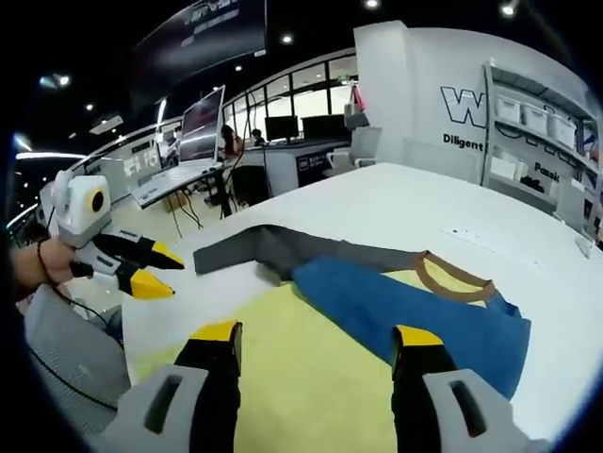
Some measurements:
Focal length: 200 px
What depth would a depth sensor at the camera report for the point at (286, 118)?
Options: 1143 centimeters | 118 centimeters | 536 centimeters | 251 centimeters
251 centimeters
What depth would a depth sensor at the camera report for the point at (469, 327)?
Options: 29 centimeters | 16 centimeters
16 centimeters
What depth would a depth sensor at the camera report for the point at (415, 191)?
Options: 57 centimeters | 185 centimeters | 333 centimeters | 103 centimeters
57 centimeters
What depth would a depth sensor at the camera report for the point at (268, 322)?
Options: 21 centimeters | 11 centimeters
21 centimeters
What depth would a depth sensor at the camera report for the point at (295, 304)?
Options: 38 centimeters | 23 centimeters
23 centimeters
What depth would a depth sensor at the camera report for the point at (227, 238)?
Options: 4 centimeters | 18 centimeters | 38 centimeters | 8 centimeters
38 centimeters
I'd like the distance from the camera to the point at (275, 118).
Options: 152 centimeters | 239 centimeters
239 centimeters
